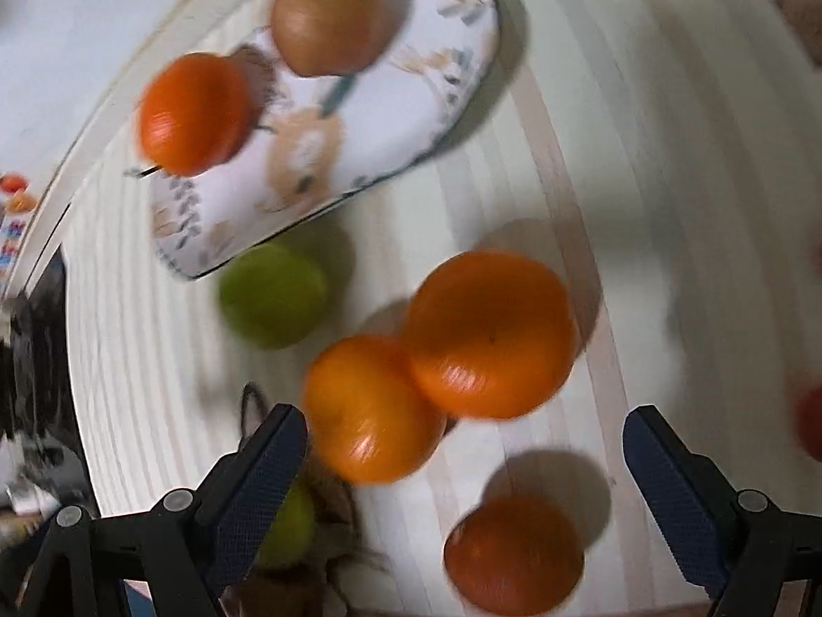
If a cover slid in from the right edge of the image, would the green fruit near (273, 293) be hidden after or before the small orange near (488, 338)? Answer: after
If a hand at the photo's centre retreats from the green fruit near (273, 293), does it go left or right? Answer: right
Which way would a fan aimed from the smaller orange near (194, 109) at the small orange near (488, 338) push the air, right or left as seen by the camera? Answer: right
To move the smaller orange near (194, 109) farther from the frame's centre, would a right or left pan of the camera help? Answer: right
